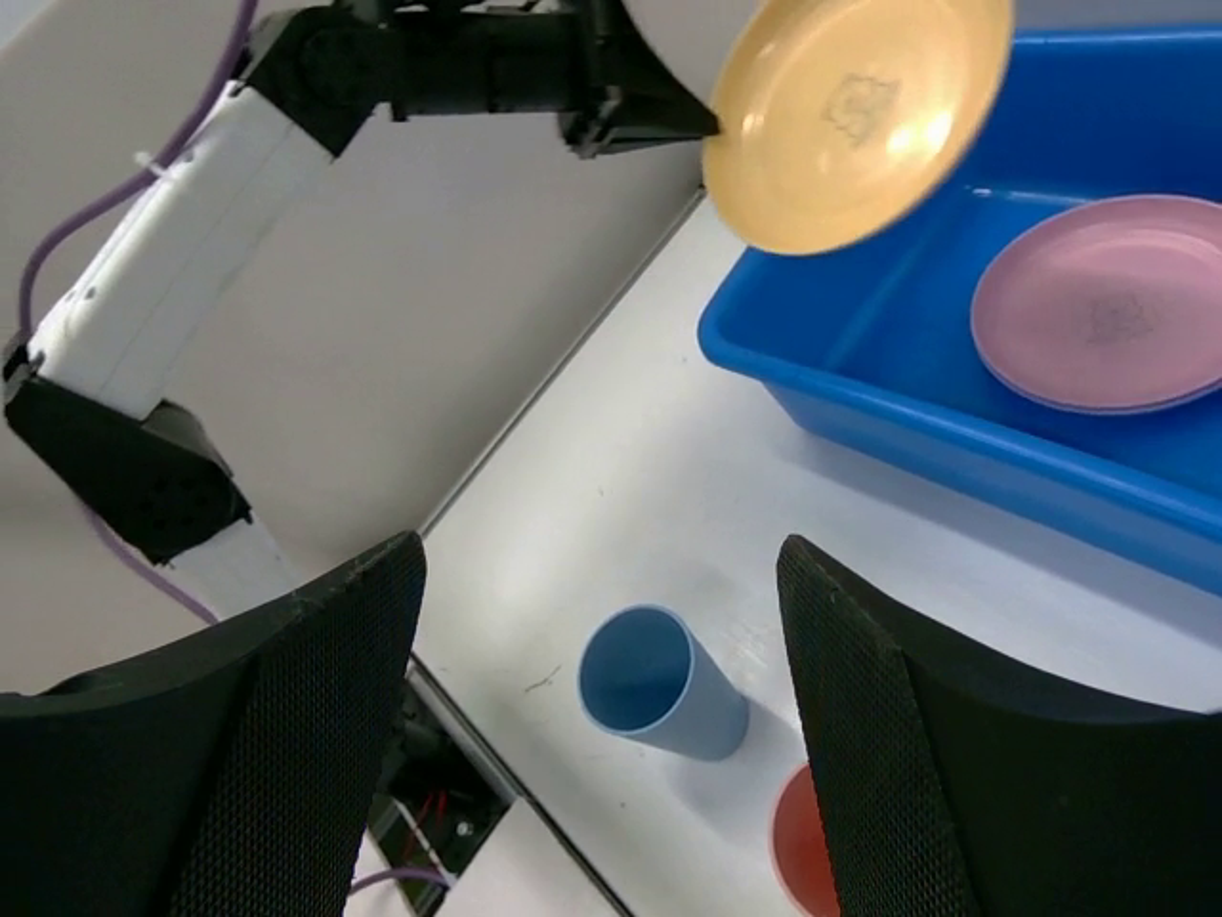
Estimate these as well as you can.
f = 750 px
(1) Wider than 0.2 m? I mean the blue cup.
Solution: Nope
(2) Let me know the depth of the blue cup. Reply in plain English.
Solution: Approximately 0.549 m.
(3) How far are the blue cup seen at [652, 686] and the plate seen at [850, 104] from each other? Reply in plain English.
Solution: It's about 0.411 m.
